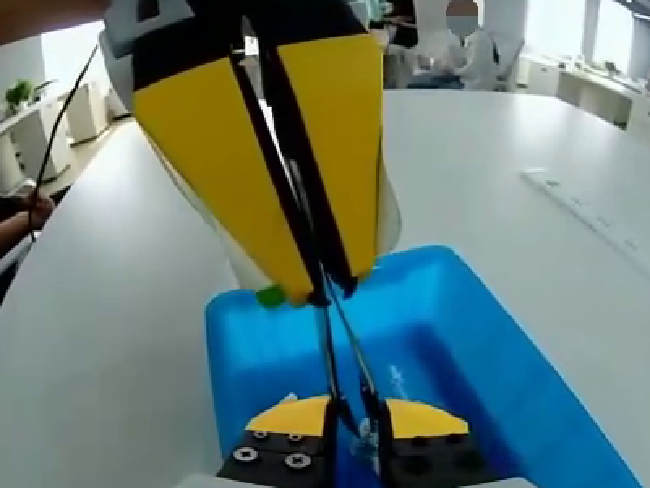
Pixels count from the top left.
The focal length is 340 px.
Let me know the depth of the point at column 75, row 287. In mm, please.
227
Along the viewing direction, how far away is the point at column 582, row 485? In mm, please.
77
From where this photo was taken, how far away is the point at column 222, row 383? In mm, please.
116
How much extra distance from the camera does the point at column 133, row 253 have compared with the point at column 193, row 342? In mm, please.
72
Is it more than 700mm from the camera to the point at column 167, row 218?
no
Along the viewing direction, how far away is the point at column 508, row 184? In mm, please.
328
How far does the point at column 508, row 184 sit from the point at column 167, row 218? In mm, please.
349
